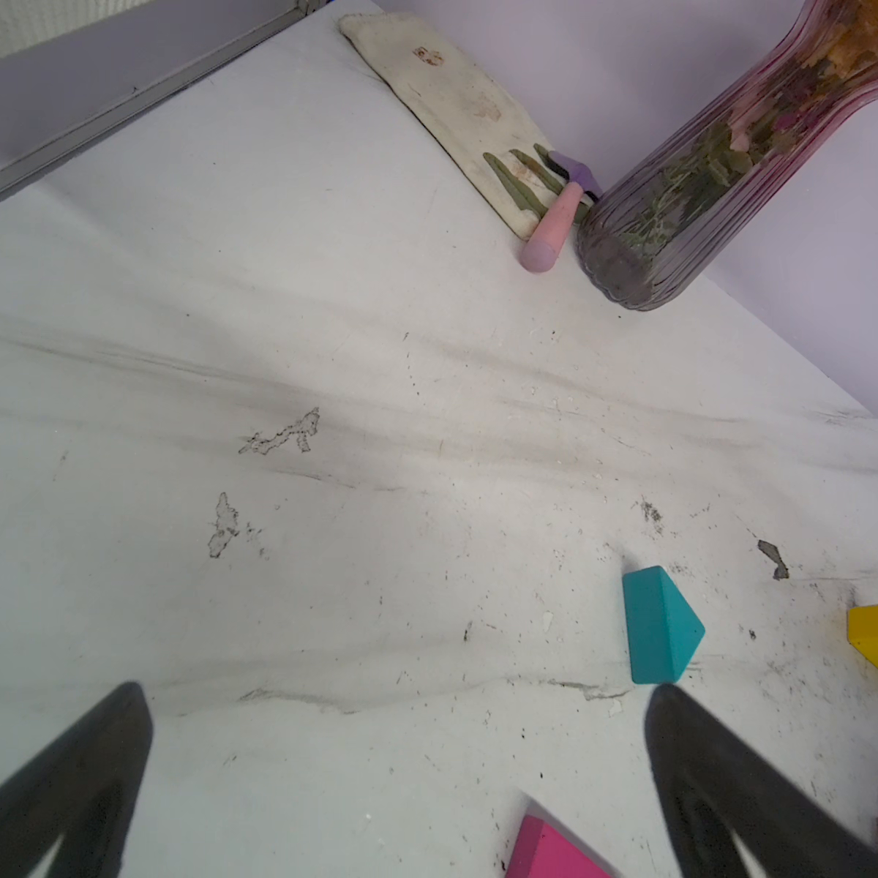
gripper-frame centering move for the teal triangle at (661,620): right: 6 inches and down: 5 inches
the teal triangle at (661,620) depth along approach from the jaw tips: 5 inches
